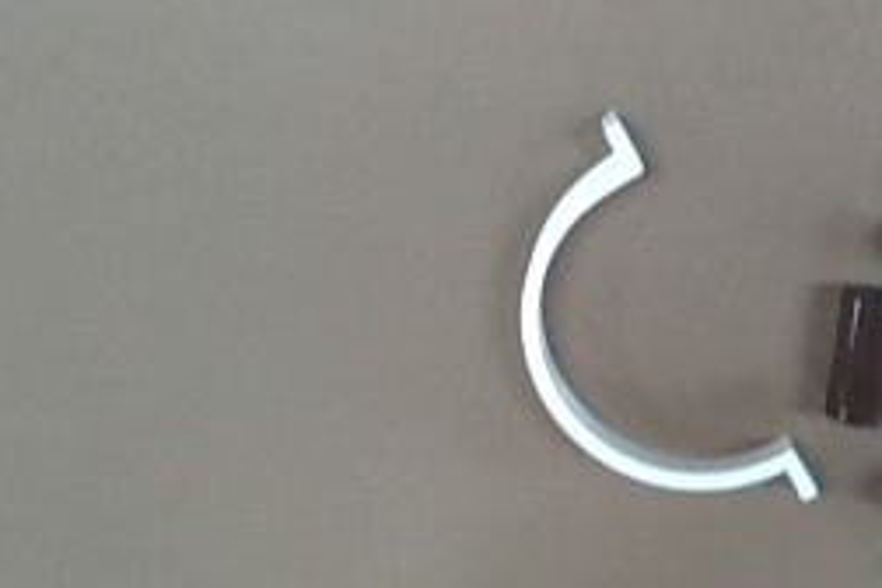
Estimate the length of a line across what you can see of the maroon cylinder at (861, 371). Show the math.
True span: about 6.4 cm
Edges: (854, 425), (874, 287)
Apparent span = sqrt((874 - 854)^2 + (425 - 287)^2) = 139 px
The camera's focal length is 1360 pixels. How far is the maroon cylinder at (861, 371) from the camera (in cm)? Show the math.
Depth = focal length * true span / apparent span = 1360 * 6.4 / 139 = 62.6 cm
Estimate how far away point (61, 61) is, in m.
0.623
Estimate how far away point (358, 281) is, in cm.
63.9
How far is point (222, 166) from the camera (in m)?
0.630
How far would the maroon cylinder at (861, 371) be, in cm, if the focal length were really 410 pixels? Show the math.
Depth = focal length * true span / apparent span = 410 * 6.4 / 139 = 18.9 cm
